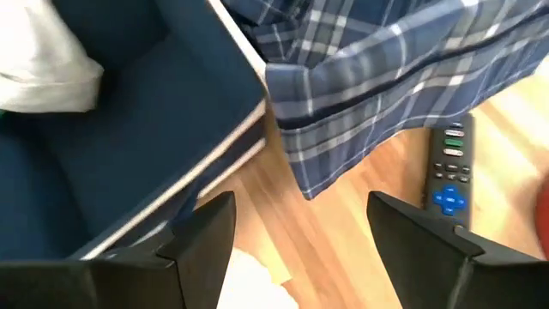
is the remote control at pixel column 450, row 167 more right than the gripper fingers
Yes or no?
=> Yes
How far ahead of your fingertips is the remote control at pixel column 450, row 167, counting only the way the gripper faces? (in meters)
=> Approx. 0.159 m
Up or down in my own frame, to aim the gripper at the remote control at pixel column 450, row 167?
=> Down
